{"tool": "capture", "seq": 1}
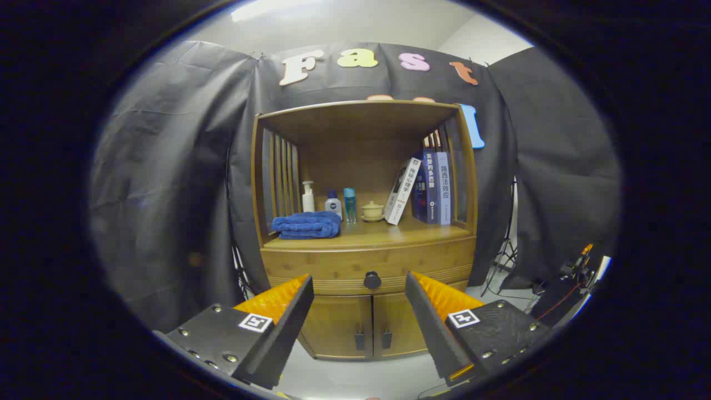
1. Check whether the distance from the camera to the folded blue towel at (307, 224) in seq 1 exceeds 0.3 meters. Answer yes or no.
Yes
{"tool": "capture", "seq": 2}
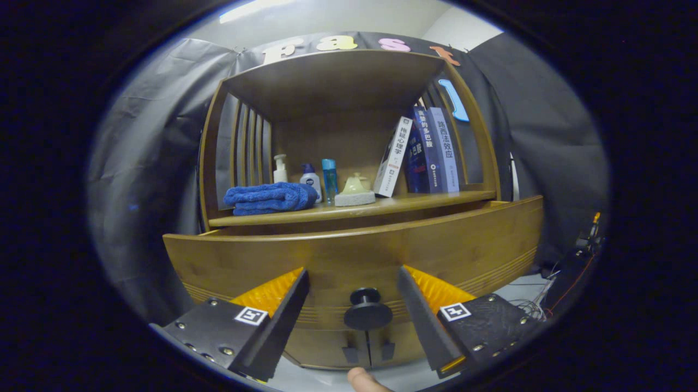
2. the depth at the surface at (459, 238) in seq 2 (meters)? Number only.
0.154
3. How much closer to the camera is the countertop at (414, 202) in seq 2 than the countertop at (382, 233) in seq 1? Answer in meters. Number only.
0.238
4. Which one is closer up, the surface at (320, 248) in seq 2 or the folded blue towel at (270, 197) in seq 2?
surface at (320, 248) in seq 2
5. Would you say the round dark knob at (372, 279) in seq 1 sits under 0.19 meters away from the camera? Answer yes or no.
No
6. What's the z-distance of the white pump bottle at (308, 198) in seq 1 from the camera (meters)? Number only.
0.675
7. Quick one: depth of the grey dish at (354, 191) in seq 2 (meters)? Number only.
0.312
